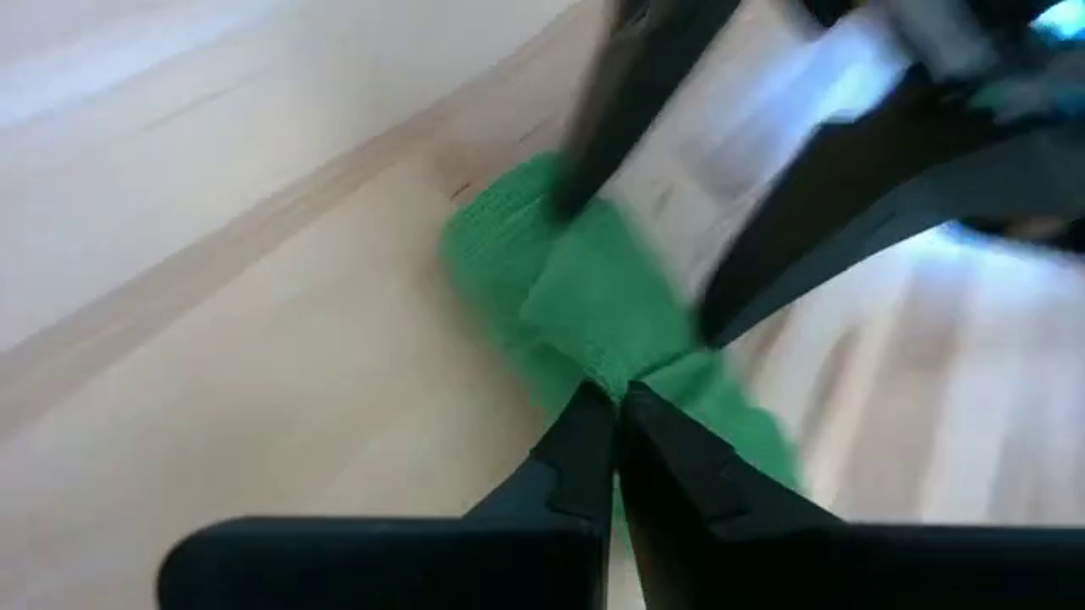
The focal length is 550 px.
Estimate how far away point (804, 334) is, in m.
0.206
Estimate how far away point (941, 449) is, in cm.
23.4
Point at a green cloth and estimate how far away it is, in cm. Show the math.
Pixel: (563, 287)
Edge pixels: (547, 409), (682, 307)
Apparent size = √((682 - 547)² + (409 - 307)²) = 169 px
True size ≈ 4.0 cm
Distance = focal length × true size / apparent size = 550 × 4.0 / 169 = 13.0 cm
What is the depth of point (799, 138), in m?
0.237
